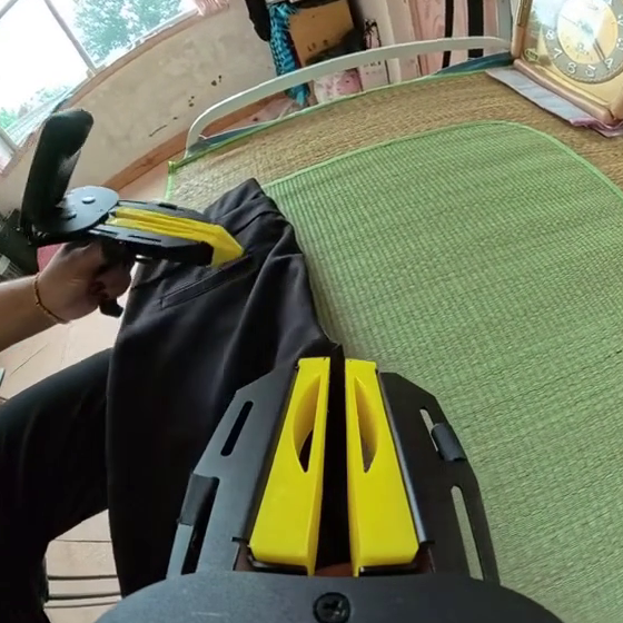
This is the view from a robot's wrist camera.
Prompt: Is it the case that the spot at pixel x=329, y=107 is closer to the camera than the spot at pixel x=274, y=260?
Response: No

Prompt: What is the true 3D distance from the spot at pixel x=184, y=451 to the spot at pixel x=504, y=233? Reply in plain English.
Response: Straight-line distance, the spot at pixel x=184, y=451 to the spot at pixel x=504, y=233: 0.414 metres.

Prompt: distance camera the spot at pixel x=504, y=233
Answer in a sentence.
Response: The image puts the spot at pixel x=504, y=233 at a depth of 0.310 metres.

